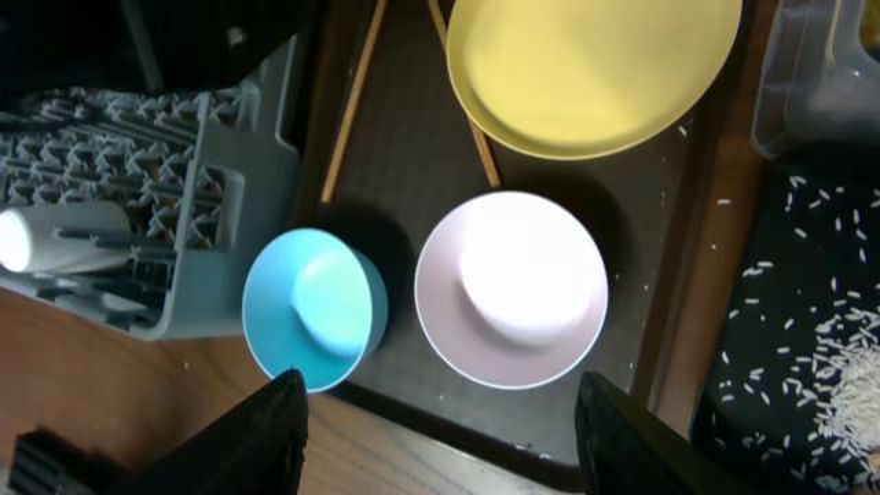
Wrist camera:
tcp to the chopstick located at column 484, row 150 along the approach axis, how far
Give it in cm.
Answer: 25.9
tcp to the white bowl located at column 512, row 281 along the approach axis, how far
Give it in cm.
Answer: 20.0
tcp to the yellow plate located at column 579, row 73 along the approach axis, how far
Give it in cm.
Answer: 25.8
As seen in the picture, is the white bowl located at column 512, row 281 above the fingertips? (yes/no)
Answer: yes
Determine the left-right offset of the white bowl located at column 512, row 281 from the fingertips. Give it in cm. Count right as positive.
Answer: 5.2
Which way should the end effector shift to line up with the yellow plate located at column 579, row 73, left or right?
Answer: right
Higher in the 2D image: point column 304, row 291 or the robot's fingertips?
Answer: point column 304, row 291
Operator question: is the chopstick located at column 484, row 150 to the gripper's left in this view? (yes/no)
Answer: no
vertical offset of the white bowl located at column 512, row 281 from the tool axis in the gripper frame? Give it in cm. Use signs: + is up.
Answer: -8.0
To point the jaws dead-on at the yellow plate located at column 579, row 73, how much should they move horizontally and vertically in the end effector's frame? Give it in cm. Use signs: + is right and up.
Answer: (9.8, 5.2)
